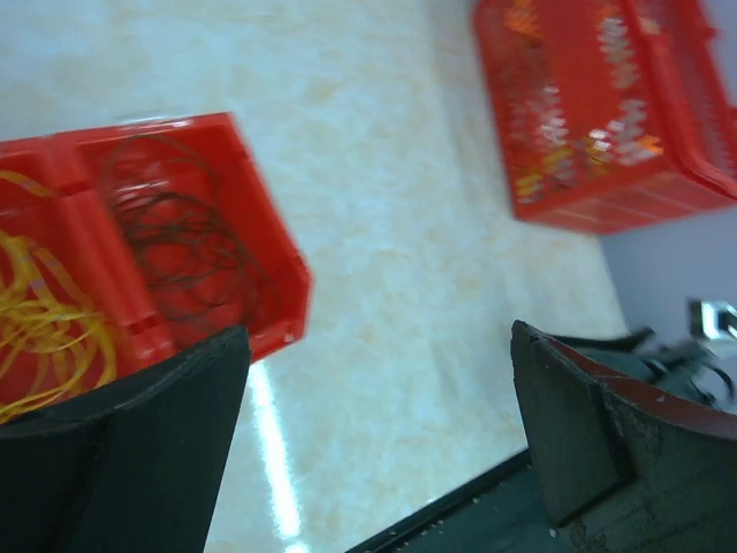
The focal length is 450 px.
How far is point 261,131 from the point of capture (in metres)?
0.440

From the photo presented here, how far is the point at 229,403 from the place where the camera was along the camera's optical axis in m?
0.130

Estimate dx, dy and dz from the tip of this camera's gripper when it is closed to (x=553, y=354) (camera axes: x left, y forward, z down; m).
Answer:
(-0.044, -0.037, 0.000)

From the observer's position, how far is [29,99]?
326mm

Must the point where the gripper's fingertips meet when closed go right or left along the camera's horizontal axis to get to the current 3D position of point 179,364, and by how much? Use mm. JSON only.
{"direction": "left", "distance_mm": 47}

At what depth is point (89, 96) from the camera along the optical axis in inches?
13.85

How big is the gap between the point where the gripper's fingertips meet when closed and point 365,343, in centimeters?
30.1

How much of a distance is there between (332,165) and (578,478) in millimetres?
428

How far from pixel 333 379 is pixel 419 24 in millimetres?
530

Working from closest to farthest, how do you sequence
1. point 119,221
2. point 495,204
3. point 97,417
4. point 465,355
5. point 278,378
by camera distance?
point 97,417 < point 119,221 < point 278,378 < point 465,355 < point 495,204

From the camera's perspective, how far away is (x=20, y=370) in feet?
0.907

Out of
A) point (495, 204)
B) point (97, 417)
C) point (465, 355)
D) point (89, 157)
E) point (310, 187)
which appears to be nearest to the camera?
point (97, 417)

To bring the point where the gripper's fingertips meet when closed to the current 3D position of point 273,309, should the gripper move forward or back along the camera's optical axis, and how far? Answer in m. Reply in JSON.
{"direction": "forward", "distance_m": 0.214}

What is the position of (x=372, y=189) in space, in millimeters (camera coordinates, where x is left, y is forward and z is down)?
(2, 508, -99)

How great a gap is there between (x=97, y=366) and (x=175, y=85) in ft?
0.832

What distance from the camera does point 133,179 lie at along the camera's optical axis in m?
0.333

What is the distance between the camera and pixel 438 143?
603 millimetres

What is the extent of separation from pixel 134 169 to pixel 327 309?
7.90 inches

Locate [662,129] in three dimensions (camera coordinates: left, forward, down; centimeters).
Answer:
(-30.8, 47.5, -15.8)

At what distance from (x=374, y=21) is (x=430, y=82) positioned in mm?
108

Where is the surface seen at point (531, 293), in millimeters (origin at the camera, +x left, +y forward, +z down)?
(-224, 639, 23)

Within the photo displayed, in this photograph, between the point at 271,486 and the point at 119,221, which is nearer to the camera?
the point at 119,221

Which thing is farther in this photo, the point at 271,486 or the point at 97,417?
the point at 271,486

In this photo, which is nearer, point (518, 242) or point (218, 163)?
point (218, 163)

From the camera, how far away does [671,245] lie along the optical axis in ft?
2.486

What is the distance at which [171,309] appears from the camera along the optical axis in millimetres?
345

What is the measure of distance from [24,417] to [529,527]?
1.828 ft
